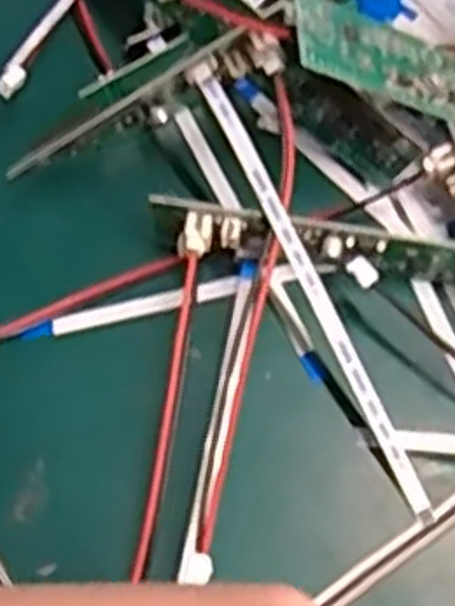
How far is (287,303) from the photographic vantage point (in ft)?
0.877

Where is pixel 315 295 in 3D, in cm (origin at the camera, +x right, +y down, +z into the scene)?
(2.1, -0.2, 24.9)

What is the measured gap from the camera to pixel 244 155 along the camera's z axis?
0.250 meters

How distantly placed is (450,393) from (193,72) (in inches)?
3.95

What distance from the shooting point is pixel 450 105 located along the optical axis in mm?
261

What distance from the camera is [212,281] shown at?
0.271 metres

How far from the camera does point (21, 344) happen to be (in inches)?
10.54

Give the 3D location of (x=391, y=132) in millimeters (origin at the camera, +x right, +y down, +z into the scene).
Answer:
(41, -43, 262)

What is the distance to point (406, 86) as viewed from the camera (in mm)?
255

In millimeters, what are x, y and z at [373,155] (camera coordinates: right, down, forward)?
(38, -39, 272)

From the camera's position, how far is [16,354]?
0.878 ft

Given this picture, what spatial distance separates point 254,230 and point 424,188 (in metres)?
0.050

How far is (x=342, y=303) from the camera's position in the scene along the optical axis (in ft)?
0.880

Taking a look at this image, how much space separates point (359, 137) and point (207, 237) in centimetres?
4.9

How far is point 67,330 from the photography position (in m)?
0.271
